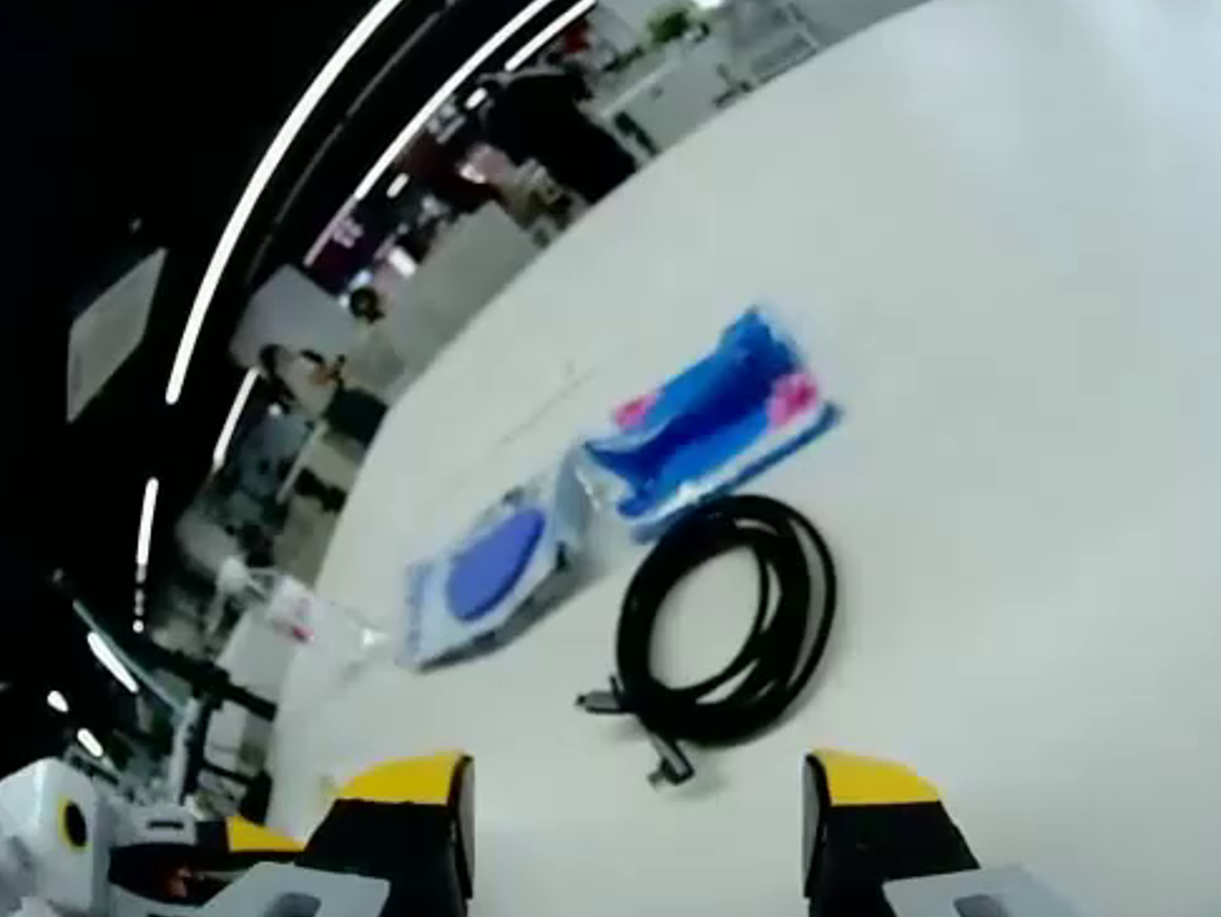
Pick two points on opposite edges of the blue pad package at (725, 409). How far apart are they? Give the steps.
Real span ~ 12.2 cm
Endpoints: (613, 482), (801, 361)
Apparent span = sqrt((801 - 613)**2 + (482 - 361)**2) = 224 px
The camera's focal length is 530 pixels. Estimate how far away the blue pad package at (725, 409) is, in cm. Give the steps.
Depth = focal length * real span / apparent span = 530 * 12.2 / 224 = 28.9 cm
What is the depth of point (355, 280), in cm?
317.8
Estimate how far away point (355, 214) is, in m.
2.909
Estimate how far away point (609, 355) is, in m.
0.443
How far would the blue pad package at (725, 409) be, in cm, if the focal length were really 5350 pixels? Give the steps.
Depth = focal length * real span / apparent span = 5350 * 12.2 / 224 = 291.4 cm
